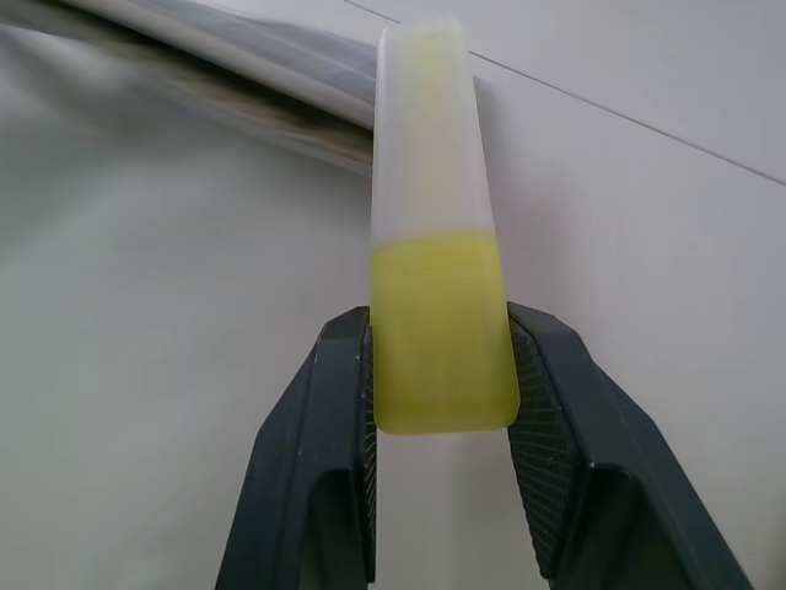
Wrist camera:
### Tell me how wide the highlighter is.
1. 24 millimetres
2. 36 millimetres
1.

